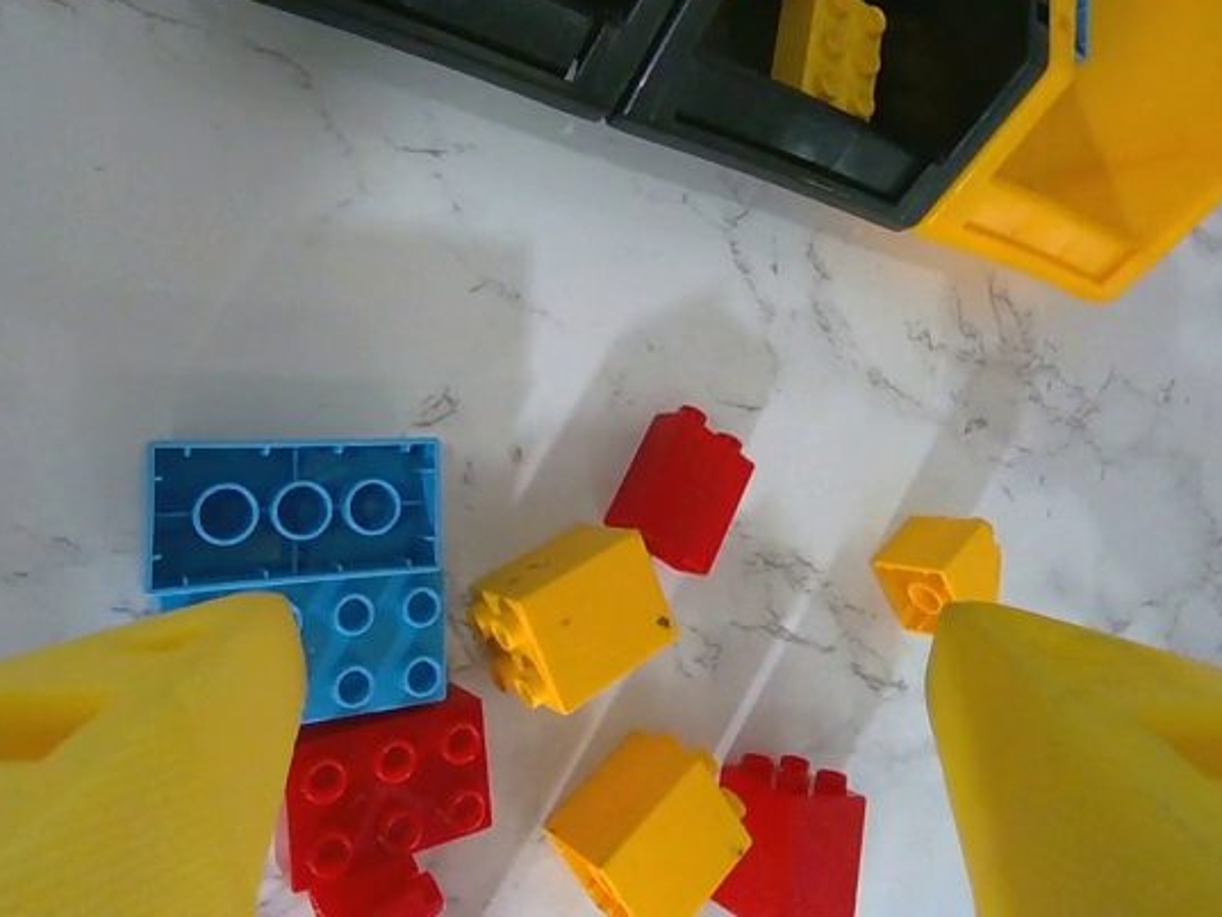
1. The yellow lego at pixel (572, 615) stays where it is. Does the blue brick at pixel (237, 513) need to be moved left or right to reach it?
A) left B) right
B
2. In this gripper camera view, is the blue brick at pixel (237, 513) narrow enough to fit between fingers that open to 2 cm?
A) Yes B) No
B
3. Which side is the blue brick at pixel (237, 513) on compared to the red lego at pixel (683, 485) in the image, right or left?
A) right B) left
B
